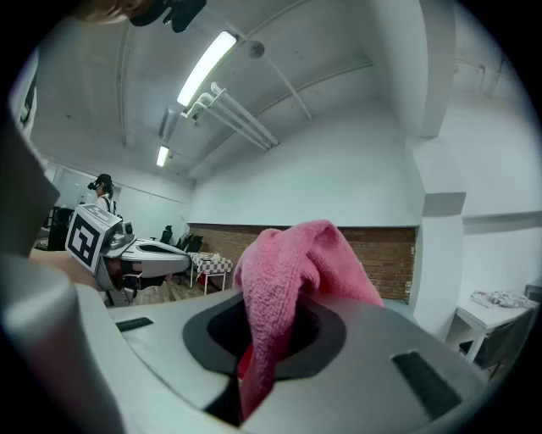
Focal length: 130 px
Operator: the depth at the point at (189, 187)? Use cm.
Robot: 405
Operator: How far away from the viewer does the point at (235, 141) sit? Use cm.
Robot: 237
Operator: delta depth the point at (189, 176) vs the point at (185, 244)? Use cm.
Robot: 109
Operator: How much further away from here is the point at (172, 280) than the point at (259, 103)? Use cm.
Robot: 56
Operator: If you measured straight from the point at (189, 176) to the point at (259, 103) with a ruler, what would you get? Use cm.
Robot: 367
